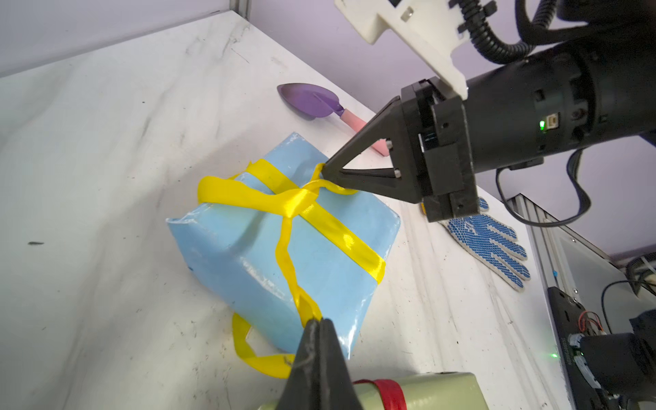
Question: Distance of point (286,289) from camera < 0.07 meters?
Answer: No

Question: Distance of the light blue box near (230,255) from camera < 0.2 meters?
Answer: Yes

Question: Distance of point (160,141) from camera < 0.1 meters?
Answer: No

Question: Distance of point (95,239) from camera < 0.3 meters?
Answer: Yes

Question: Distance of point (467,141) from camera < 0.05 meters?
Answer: No

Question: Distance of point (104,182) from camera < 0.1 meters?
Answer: No

